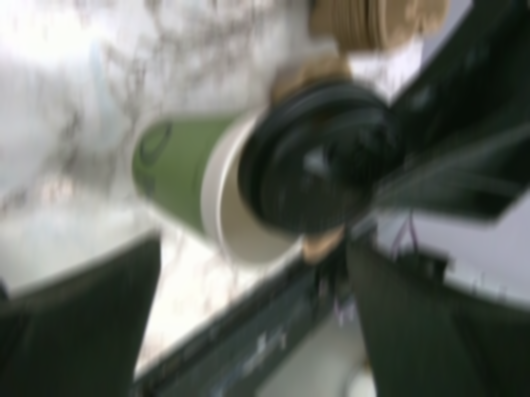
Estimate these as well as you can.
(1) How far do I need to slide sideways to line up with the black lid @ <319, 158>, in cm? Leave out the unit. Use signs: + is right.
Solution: 2.9
